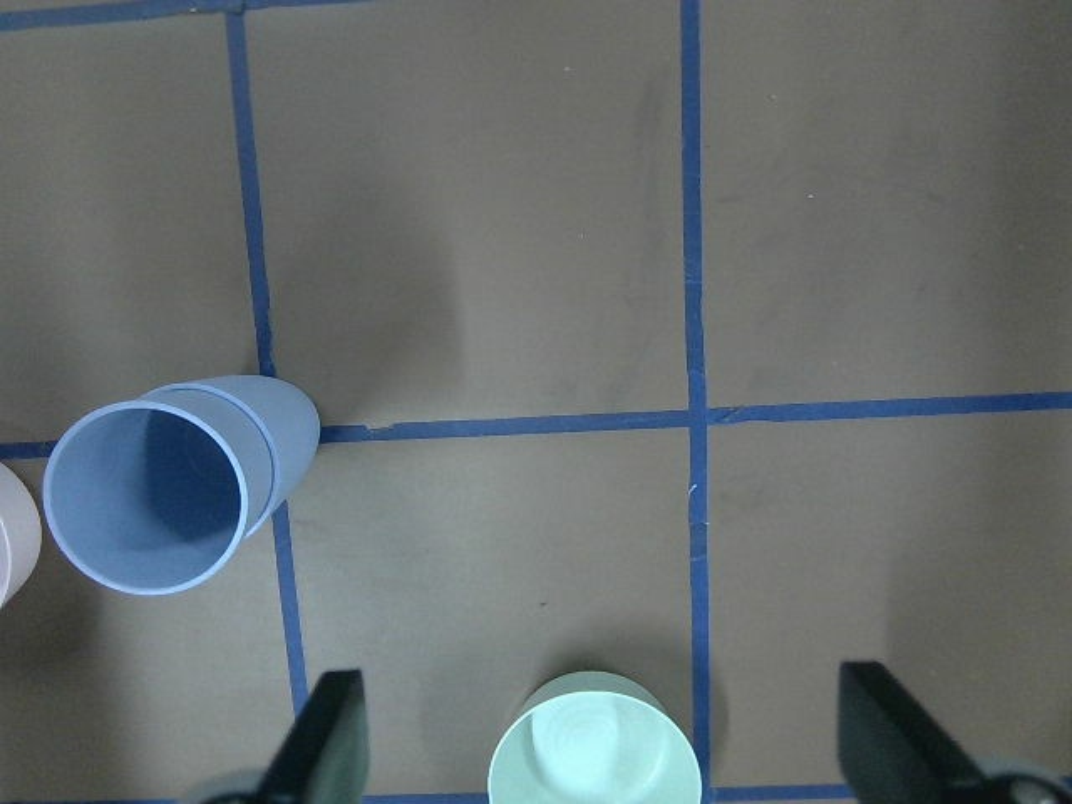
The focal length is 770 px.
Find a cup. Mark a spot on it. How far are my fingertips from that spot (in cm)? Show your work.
Where the fingertips would meet: pixel (598, 687), depth ≈ 16.0 cm
Cup: pixel (593, 741), depth ≈ 48.1 cm
Forward = object depth - fingertip depth = 48.1 - 16.0 = 32.1 cm
Right of the fingertips ≈ 1.9 cm
Down from the fingertips ≈ 15.4 cm
Straight-line distance = √(forward² + right² + down²) = √(32.1² + 1.9² + 15.4²) = 35.7 cm
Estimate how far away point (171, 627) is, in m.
0.48
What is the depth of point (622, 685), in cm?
44.4
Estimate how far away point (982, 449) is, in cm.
43.7
